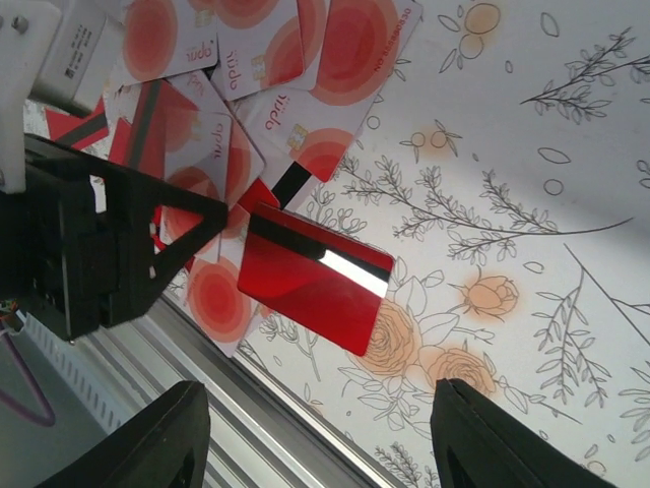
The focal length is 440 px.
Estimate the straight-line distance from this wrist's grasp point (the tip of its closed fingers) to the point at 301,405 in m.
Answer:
0.156

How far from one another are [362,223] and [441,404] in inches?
4.87

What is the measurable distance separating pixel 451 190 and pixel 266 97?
4.26 inches

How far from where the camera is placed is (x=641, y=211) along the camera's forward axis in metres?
0.147

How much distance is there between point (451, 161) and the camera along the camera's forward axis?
179 mm

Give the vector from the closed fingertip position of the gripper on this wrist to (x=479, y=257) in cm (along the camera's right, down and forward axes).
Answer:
(6.3, -2.9, 8.3)

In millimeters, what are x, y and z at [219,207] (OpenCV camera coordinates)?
(-59, -20, 242)

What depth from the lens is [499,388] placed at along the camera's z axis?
0.180m

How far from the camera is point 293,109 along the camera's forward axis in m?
0.217

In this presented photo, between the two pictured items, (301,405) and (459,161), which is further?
(301,405)

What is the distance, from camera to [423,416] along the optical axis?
200 mm

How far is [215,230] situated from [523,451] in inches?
8.12

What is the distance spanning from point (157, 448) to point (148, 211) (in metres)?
0.138

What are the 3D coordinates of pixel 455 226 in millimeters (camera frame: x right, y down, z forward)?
(54, -7, 182)

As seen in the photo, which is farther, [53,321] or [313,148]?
[313,148]

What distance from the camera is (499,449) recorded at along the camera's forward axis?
0.203 ft

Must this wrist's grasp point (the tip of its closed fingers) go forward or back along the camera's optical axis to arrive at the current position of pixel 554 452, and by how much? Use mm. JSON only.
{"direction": "back", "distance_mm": 34}

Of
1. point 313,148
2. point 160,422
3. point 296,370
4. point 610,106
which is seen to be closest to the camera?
point 160,422

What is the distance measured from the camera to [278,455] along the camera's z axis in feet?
0.831

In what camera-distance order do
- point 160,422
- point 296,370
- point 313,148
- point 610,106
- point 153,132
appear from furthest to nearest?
point 153,132
point 296,370
point 313,148
point 610,106
point 160,422

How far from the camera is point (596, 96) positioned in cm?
15.0

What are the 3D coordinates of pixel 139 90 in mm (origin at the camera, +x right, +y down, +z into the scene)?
(-120, -99, 280)

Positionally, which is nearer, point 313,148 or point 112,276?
point 112,276

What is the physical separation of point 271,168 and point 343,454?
0.511ft

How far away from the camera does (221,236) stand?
0.838 ft

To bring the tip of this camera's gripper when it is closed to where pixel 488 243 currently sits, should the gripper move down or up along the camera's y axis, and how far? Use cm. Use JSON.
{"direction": "up", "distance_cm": 3.5}
